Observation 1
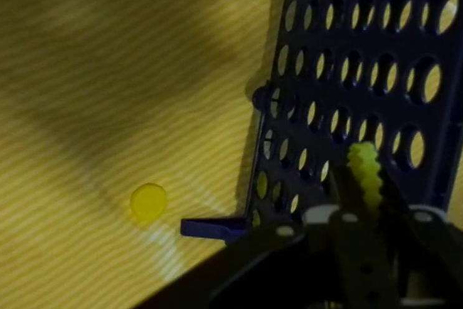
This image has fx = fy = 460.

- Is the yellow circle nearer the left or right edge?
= left
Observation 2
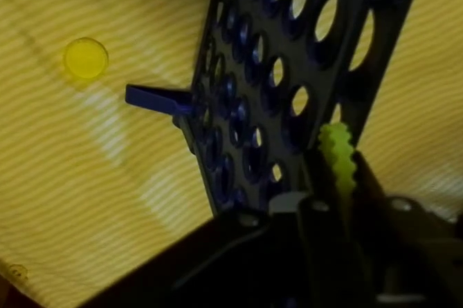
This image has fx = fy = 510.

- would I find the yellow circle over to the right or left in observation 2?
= left
